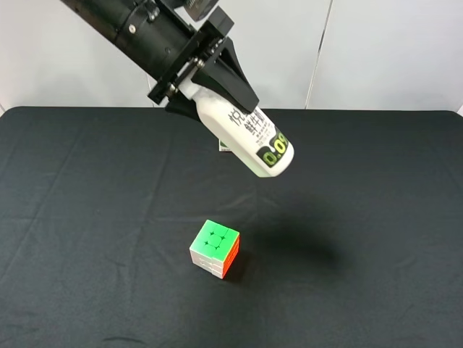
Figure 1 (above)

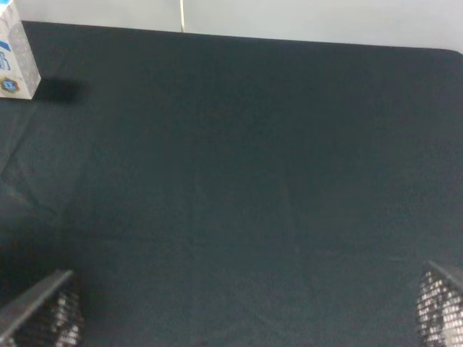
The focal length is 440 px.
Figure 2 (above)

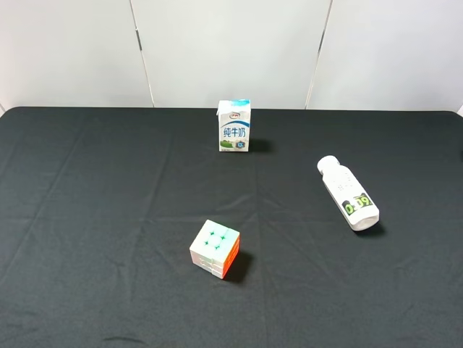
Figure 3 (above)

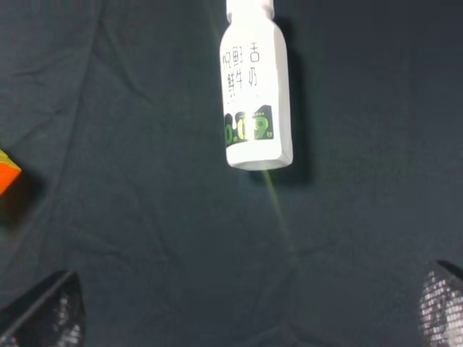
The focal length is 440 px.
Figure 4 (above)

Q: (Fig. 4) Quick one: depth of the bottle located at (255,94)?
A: 35.2 centimeters
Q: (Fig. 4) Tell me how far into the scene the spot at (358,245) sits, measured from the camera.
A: 36.5 centimeters
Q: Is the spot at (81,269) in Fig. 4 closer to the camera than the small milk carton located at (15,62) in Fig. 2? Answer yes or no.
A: yes
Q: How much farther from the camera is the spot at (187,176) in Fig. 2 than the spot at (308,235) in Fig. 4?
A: 8.0 centimeters
